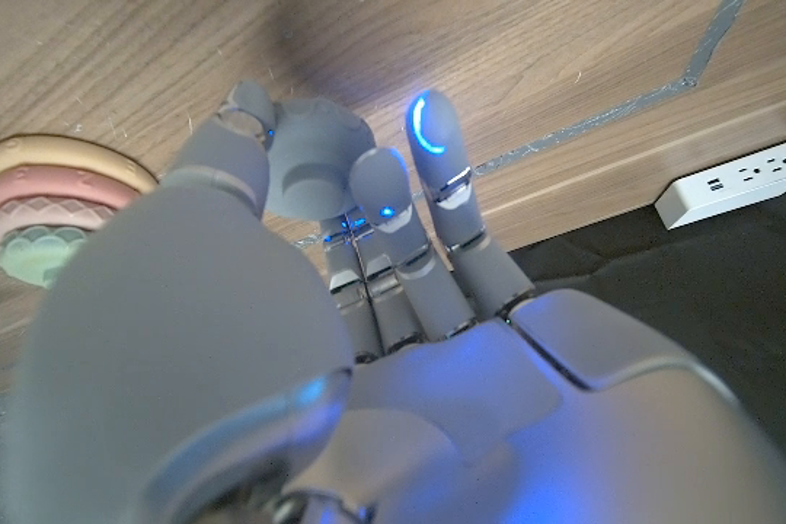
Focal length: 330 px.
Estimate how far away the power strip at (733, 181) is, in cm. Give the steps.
Physical span ≈ 5.7 cm
Edges: (727, 163), (742, 206)
Span in pixels = √((742 - 727)² + (206 - 163)²) = 46 px
Distance from the camera = focal length × physical span / span in pixels = 330 × 5.7 / 46 = 40.9 cm
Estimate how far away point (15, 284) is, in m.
0.338
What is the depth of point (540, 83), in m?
0.248
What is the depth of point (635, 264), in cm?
49.3
